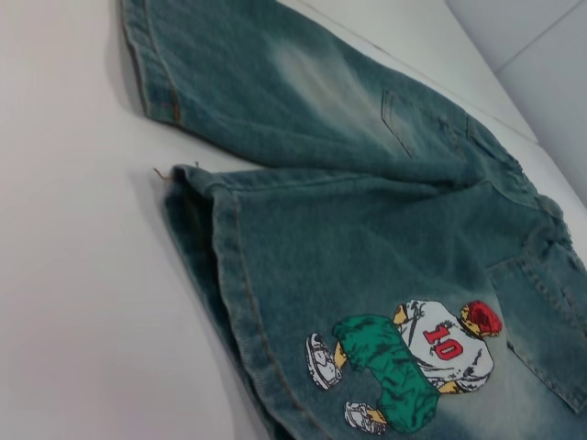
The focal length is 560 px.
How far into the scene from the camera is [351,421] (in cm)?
24.1

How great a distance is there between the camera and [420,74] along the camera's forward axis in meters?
0.684

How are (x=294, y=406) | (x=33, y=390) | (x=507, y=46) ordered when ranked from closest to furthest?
(x=33, y=390), (x=294, y=406), (x=507, y=46)

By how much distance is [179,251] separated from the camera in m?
0.235

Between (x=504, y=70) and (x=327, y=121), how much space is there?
0.796 meters

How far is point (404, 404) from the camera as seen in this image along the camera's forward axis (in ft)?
0.888

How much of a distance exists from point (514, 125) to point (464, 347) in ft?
2.160

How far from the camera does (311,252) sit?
0.292 meters

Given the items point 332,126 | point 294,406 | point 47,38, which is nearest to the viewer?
point 294,406

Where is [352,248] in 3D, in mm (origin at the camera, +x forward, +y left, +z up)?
(322, -38, -15)

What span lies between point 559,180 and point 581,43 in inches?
10.85

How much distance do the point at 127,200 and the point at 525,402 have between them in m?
0.276

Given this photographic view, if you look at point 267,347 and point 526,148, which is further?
point 526,148

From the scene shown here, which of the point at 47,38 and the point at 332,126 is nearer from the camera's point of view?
the point at 47,38

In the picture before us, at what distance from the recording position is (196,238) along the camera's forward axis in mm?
244

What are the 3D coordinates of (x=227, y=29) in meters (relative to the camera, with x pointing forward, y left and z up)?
(0.385, 0.041, 0.133)

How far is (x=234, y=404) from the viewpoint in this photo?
0.210 meters

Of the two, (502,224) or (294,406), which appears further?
(502,224)

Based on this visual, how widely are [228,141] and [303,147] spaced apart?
5.1 centimetres

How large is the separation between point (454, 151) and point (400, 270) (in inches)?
10.31

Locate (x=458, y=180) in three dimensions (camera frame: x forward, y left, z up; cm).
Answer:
(42.1, -12.8, 3.3)

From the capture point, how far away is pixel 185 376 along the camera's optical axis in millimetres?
202

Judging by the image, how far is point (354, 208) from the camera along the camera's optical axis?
345 millimetres
